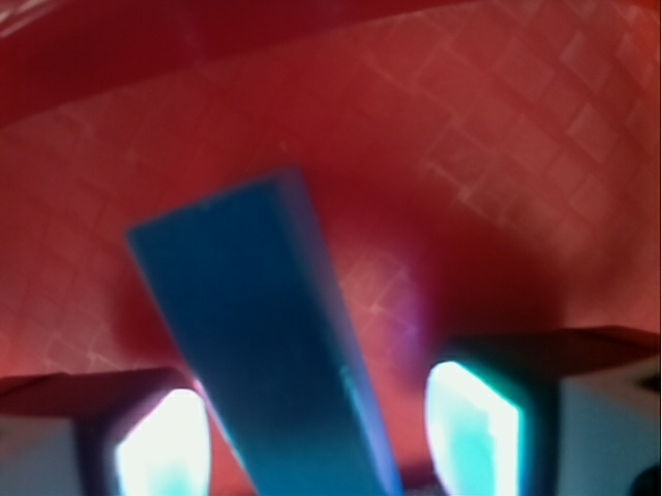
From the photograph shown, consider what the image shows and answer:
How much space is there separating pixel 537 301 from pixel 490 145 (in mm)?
31

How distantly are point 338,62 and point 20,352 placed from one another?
0.284ft

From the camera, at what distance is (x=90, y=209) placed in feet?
0.19

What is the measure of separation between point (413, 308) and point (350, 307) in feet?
0.04

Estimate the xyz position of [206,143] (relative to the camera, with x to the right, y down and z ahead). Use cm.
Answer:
(-1.7, -1.8, 5.4)

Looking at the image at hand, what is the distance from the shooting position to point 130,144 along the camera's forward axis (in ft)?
0.18

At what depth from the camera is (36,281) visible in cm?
6.3

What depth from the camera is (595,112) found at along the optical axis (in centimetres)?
5.1

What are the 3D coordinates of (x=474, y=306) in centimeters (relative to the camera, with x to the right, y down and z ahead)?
(3.0, 1.0, 6.3)

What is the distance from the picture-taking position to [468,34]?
0.160 feet

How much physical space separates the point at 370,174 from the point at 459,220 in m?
0.02

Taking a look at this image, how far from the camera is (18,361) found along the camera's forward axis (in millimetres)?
69

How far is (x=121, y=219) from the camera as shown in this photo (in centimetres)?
5.8

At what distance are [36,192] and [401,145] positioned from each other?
64 millimetres

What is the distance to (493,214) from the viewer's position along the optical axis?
5.7 cm

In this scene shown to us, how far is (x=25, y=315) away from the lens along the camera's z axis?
2.58 inches

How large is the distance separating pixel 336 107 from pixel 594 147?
4.4cm

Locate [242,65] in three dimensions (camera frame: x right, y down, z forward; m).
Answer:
(-0.011, -0.029, 0.051)
